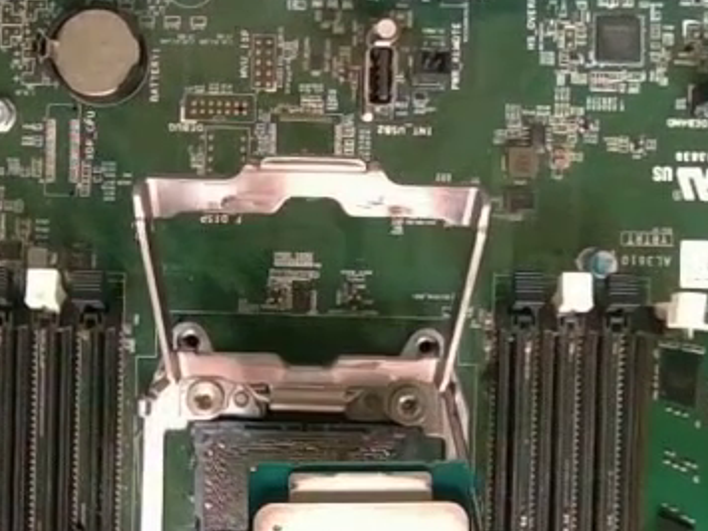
the silver-frame cpu cover at (313,193) depth (from camera):
0.184 m.
point (14,176)–the silver-frame cpu cover at (313,193) distance:
0.070 m.
viewer distance to point (14,176):
0.182 m.
3D dist point (589,510) to point (484,80):
0.103 m.
point (589,510) camera distance:
0.186 m.
Euclidean distance point (56,124) to point (508,456):
0.131 m.
camera-to-point (305,191) distance:
0.183 m.
point (508,456) depth:
0.186 m.
